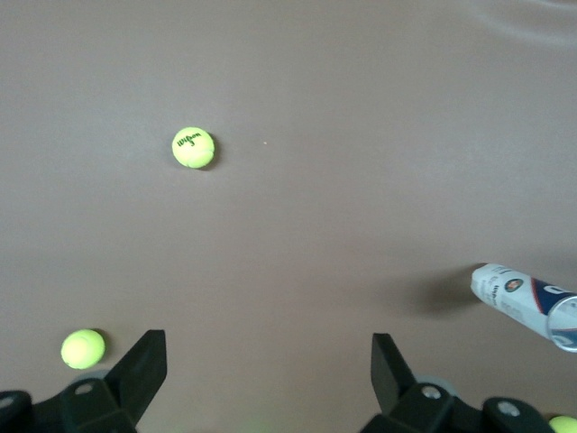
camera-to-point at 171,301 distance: 0.657m.
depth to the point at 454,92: 0.621m.
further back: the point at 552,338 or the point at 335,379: The point at 335,379.
